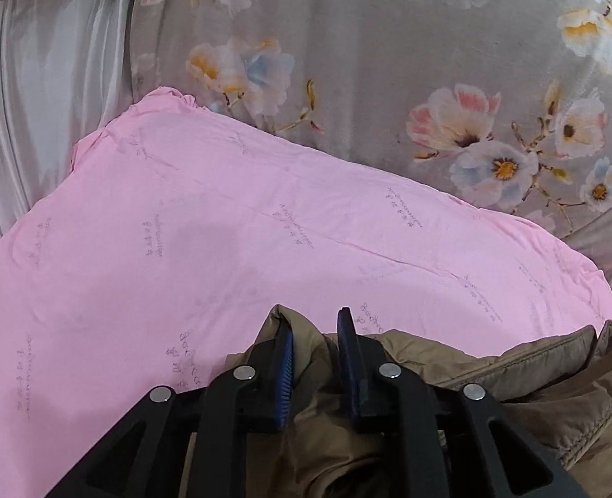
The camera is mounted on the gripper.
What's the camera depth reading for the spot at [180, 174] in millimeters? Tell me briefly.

Roughly 442 mm.

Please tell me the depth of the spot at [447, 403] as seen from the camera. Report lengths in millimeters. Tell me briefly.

66 mm or so.

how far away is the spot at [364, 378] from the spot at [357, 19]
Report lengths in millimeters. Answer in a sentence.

It's about 551 mm.

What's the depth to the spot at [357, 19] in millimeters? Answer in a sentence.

The spot at [357, 19] sits about 375 mm away.

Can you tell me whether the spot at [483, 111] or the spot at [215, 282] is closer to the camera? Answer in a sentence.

Pretty sure it's the spot at [215, 282].

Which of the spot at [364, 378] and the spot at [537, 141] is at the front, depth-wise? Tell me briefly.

Going with the spot at [364, 378].

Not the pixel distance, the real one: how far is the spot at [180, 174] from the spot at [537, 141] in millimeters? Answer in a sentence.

It's about 729 mm.

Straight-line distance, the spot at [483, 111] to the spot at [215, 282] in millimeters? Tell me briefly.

Estimated: 574 mm.

